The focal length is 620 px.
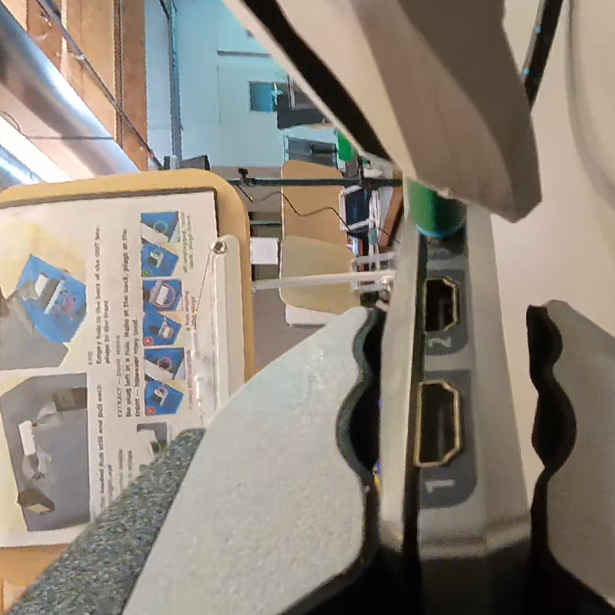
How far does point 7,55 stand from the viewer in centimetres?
407.1

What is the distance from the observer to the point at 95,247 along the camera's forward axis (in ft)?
1.90

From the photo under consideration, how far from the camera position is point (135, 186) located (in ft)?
1.92

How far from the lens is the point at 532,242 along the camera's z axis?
0.22 metres

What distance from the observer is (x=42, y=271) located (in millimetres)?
591

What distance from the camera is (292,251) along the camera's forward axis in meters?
1.98

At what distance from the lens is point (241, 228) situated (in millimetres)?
555
